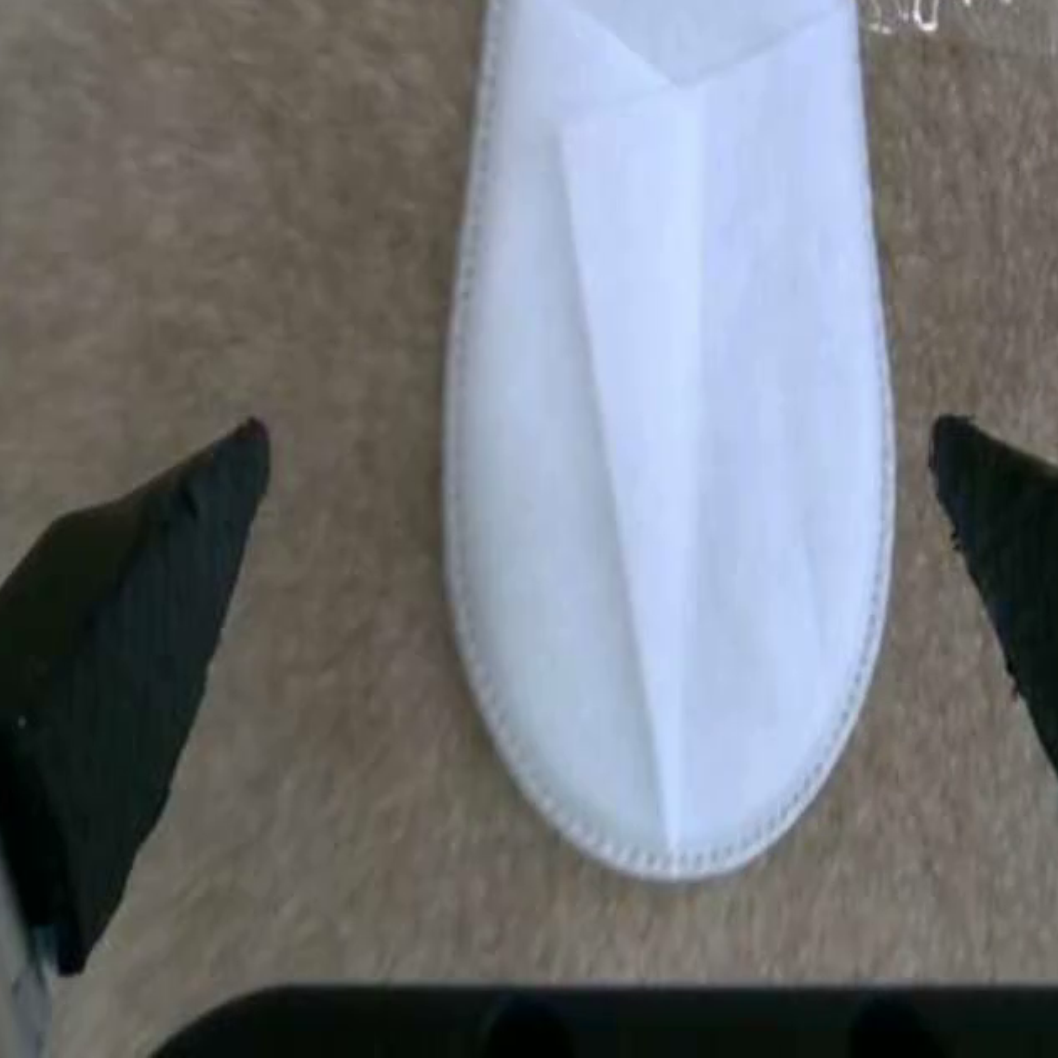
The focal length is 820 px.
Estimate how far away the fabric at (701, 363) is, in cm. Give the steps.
True size ≈ 10.3 cm
Edges: (454, 363), (884, 363)
Size in pixels = 884 - 454 = 430 px
Distance from the camera = focal length * true size / size in pixels = 820 * 10.3 / 430 = 19.6 cm
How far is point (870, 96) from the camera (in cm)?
21.0
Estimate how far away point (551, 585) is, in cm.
18.0
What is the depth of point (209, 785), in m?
0.171
